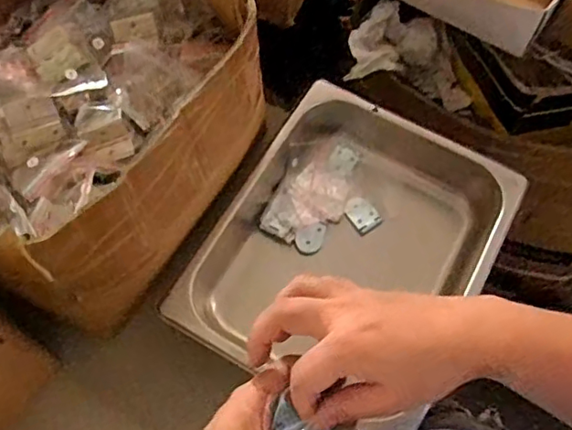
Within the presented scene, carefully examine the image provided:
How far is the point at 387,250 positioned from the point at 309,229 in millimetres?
93

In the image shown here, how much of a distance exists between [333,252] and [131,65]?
29.3 centimetres

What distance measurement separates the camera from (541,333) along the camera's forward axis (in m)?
0.364

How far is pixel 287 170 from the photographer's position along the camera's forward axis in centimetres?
64.9

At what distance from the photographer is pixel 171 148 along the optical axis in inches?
17.25

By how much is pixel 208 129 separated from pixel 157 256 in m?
0.136

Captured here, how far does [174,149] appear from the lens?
0.443 meters

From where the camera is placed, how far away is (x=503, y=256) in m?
0.906

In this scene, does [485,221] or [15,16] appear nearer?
[15,16]

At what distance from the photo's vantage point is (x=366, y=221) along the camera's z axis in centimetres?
65.1

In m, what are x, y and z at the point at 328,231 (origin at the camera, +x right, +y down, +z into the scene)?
(0.048, 0.018, 0.649)

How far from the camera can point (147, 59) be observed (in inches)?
19.96

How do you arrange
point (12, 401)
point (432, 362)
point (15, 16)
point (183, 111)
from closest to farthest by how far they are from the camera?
point (432, 362) → point (183, 111) → point (12, 401) → point (15, 16)

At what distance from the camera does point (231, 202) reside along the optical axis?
62.1 centimetres

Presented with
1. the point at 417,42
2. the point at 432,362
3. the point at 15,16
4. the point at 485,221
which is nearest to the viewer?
the point at 432,362

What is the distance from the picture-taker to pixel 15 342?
500 millimetres

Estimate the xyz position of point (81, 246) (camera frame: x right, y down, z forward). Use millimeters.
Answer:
(-148, 23, 420)

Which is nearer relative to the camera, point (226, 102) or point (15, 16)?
point (226, 102)

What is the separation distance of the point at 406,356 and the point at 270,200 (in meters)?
0.338

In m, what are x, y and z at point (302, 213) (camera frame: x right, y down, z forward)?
(0.019, -0.002, 0.636)

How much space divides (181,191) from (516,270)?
2.051 feet

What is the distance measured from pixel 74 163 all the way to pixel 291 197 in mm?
239

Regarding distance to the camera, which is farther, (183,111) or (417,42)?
(417,42)
